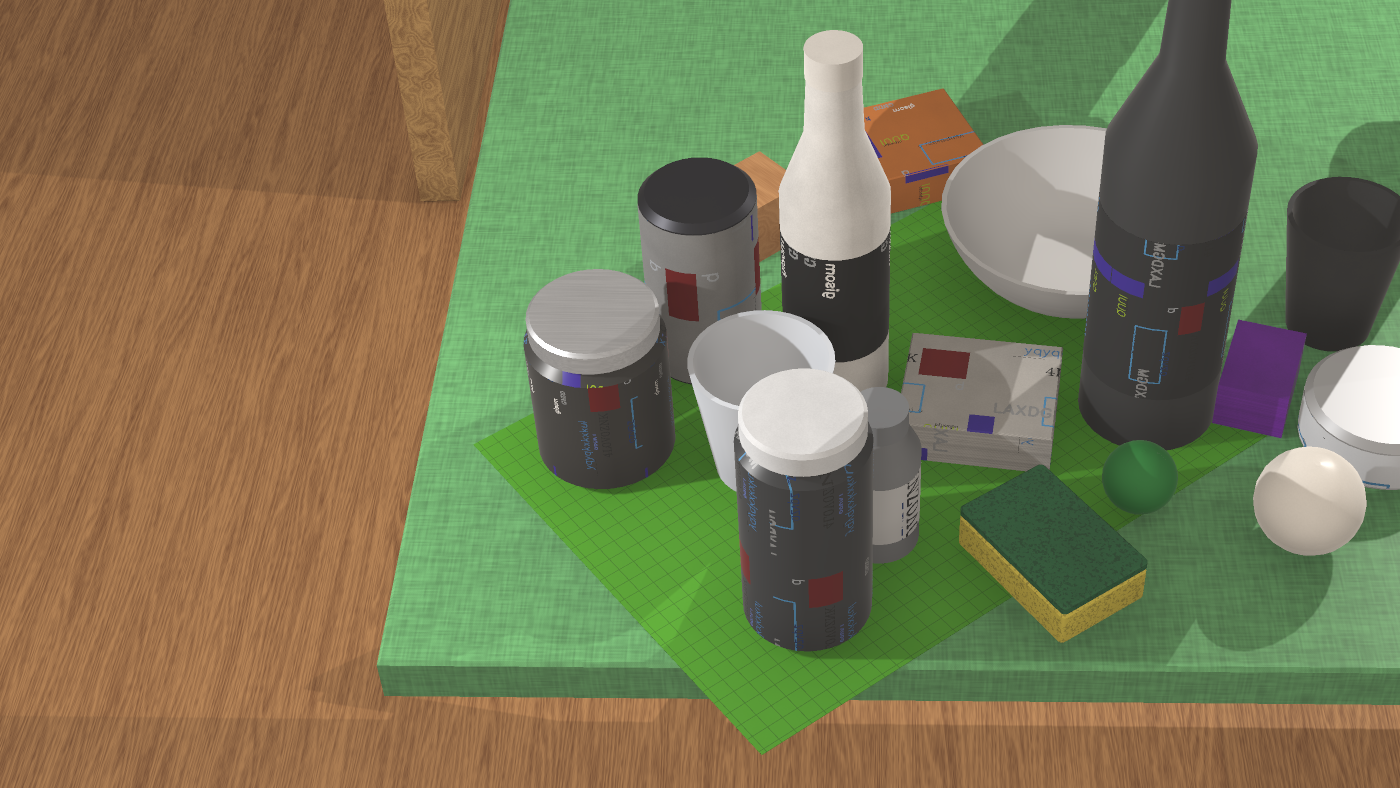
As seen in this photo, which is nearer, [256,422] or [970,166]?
[970,166]

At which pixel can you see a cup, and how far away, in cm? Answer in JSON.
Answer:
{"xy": [1335, 278], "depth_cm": 117.9}

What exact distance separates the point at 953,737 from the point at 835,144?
0.91 metres

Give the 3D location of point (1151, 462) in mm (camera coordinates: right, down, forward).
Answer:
(238, 36, 1117)

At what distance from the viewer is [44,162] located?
100.13 inches

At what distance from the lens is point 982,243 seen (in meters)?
1.29

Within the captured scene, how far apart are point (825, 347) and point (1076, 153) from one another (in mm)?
267

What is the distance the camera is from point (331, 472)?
2147 mm

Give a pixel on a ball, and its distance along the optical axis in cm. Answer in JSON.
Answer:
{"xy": [1139, 477], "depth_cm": 111.6}

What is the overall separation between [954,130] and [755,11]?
0.22 metres

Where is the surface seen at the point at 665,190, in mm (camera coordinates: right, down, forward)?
(-19, -112, 1168)

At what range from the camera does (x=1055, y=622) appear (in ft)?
3.53

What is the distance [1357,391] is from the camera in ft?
3.78

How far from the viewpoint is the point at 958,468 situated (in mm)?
1174

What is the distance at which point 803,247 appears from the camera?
113.1cm

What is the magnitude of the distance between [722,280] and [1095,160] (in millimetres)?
279

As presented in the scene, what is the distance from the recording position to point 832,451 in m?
0.99

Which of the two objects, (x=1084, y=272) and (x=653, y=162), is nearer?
(x=1084, y=272)

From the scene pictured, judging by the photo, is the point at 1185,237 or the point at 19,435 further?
the point at 19,435
